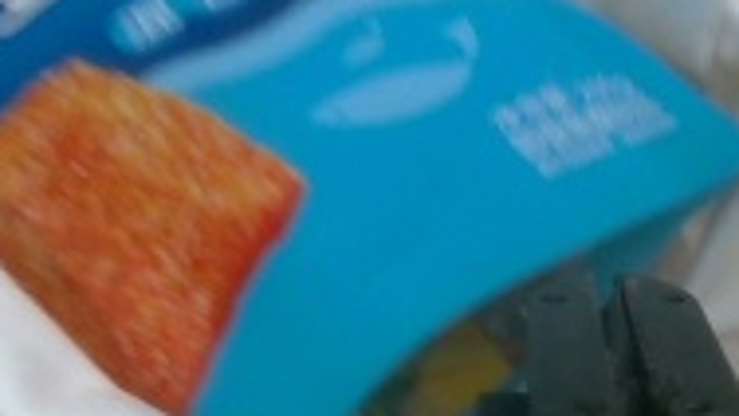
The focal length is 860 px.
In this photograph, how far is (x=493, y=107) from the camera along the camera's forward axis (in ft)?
0.532

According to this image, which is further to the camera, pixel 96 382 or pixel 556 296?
pixel 96 382

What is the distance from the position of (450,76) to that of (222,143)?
1.75 inches

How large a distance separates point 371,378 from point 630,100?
80 mm

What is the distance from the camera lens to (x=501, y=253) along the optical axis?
0.137 m

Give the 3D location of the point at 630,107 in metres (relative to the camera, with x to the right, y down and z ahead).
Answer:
(0.051, -0.020, 0.165)

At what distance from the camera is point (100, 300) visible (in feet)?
0.527

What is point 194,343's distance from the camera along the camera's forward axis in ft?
0.484

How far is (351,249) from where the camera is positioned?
142 mm

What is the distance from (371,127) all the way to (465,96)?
2.0 cm

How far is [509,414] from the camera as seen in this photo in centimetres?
8.1

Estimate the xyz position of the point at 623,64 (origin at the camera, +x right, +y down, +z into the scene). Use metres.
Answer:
(0.053, -0.030, 0.174)

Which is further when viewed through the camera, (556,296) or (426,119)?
(426,119)

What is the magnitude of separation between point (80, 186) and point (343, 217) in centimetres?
5.6

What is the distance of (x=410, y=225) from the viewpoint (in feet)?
0.468

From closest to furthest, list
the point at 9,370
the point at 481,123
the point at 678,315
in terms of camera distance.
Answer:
the point at 678,315
the point at 9,370
the point at 481,123

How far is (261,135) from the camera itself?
0.535 feet

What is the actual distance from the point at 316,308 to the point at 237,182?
0.031m

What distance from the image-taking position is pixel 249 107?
16.8cm

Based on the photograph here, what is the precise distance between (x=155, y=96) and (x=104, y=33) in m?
0.025

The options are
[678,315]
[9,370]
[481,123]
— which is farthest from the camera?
[481,123]

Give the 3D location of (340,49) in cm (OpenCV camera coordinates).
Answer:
(-0.5, -3.1, 17.7)

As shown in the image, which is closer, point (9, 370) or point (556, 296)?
point (556, 296)
